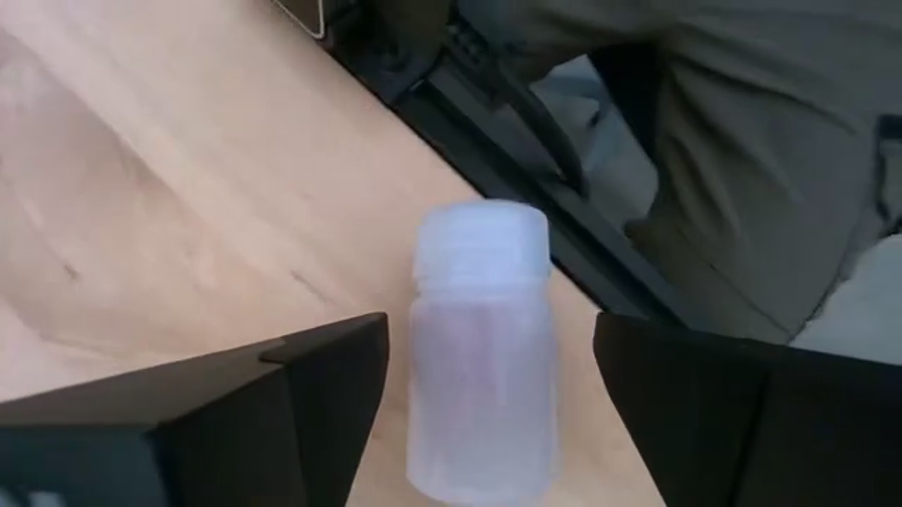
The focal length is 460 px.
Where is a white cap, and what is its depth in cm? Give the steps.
Position in the image: (484, 245)
Edges: (417, 246), (547, 240)
Size in pixels = √((547 - 417)² + (246 - 240)²) = 130 px
Real size ≈ 2.8 cm
Distance from the camera = focal length · real size / size in pixels = 460 · 2.8 / 130 = 9.9 cm
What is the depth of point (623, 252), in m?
0.120
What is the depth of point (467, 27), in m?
0.116
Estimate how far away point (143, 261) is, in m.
0.108
